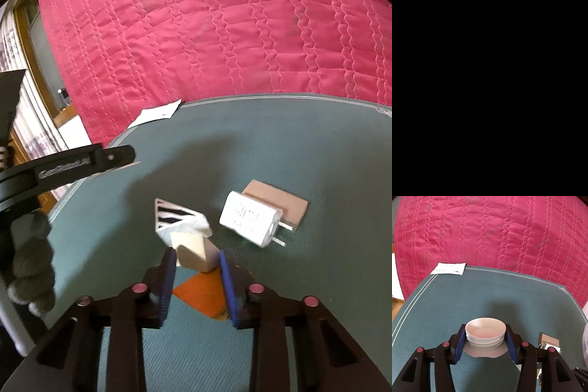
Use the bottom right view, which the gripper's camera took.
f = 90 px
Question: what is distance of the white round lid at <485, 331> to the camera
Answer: The camera sees the white round lid at <485, 331> at a depth of 10.3 centimetres.

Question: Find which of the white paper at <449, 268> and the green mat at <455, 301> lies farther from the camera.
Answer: Of the pair the white paper at <449, 268> and the green mat at <455, 301>, the one farther out is the white paper.

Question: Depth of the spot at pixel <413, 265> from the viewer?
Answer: The z-distance from the camera to the spot at pixel <413, 265> is 40.8 centimetres.

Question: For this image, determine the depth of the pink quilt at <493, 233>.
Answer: The pink quilt at <493, 233> is at a depth of 36.1 centimetres.

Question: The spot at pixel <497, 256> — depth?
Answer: The camera sees the spot at pixel <497, 256> at a depth of 42.2 centimetres.

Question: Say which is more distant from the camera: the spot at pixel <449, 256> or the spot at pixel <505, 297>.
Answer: Between the spot at pixel <505, 297> and the spot at pixel <449, 256>, the one that lies farther from the camera is the spot at pixel <449, 256>.

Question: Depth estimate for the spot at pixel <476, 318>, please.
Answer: In camera coordinates, the spot at pixel <476, 318> has a depth of 20.9 centimetres.

